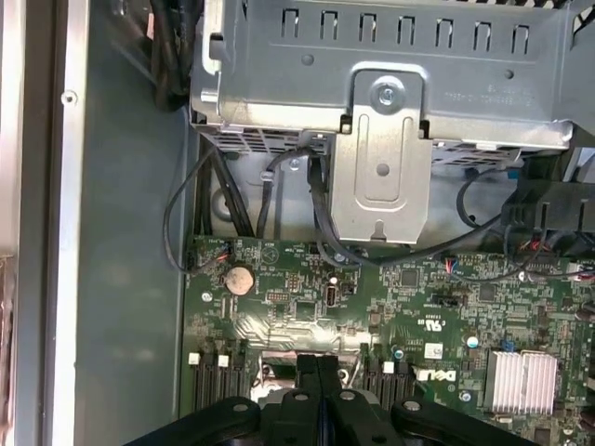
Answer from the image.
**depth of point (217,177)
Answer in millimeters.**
280 millimeters.

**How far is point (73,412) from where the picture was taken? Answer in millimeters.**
121 millimeters.

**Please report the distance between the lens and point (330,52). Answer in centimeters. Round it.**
18 centimeters.

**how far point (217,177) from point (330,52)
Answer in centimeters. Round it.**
14 centimeters.

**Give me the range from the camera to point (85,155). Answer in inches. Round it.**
5 inches.

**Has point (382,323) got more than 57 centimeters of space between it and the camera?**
Nope.

